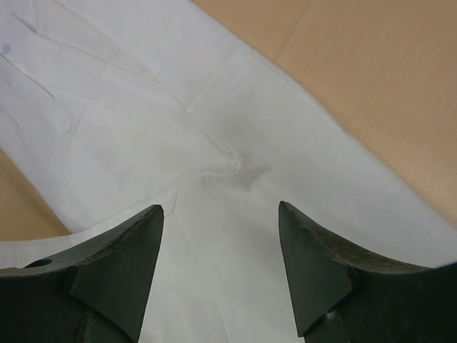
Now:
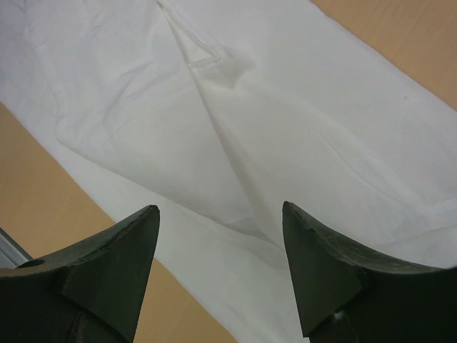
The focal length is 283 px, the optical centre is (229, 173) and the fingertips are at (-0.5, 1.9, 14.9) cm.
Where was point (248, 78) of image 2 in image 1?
[262, 182]
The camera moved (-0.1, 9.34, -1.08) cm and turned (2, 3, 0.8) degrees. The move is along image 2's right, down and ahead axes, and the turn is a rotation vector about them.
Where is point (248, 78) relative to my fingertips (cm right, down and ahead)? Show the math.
In image 1: (262, 182)
Lens distortion: small
Corrected for the turn = (262, 182) rotated by (-2, -3, -0.8) degrees = (247, 191)
Disparity in y = 191 - 78 = 113 px
Pixels from centre = 191 - 173 = 18 px
Depth = (focal length * move down - pixels from centre * move ahead) / disparity = (283 * 9.34 - 18 * (-1.08)) / 113 = (2643.22 - (-19.44)) / 113 = 2662.66 / 113 = 23.6 cm
Right of the camera = (x - centre x) * depth / focal length = (248 - 229) * 23.6 / 283 = 1.6 cm
Down from the camera = (y - centre y) * depth / focal length = (78 - 173) * 23.6 / 283 = -7.9 cm
Offset = (right, down, depth) - fingertips = (1.6, -7.9, 23.6) - (-0.5, 1.9, 14.9) = (2.1, -9.8, 8.7) cm
Is that point where the fingertips would close? no
